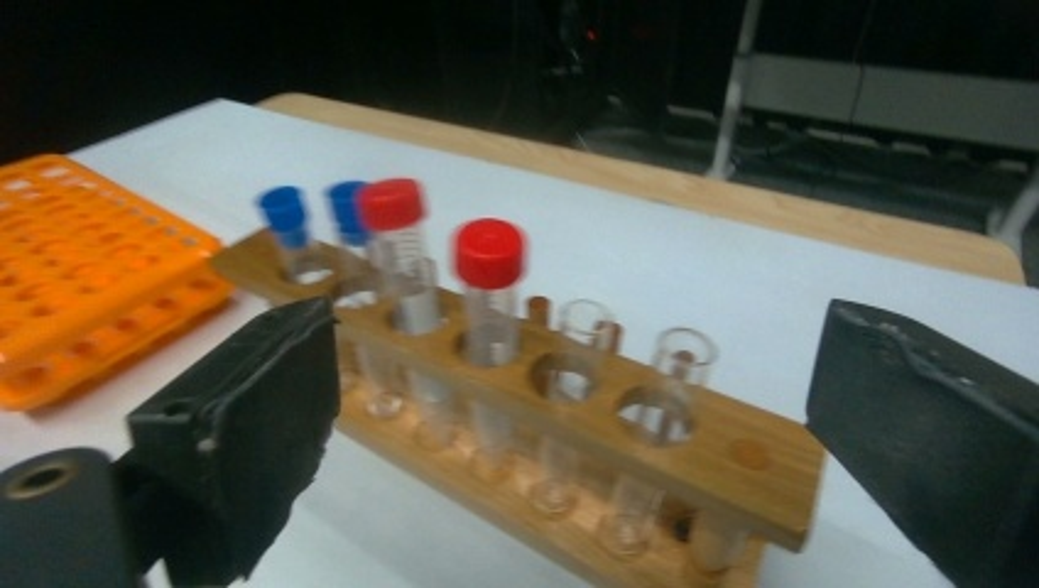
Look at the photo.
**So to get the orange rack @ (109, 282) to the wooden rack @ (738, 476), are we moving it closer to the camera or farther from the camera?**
closer

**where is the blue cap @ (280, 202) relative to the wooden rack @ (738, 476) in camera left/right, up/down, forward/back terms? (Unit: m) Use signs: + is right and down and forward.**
[-0.143, -0.081, +0.051]

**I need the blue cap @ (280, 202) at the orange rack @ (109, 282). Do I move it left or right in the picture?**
left

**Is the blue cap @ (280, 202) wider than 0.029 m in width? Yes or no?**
No

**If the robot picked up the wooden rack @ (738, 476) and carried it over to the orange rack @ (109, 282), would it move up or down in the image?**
up

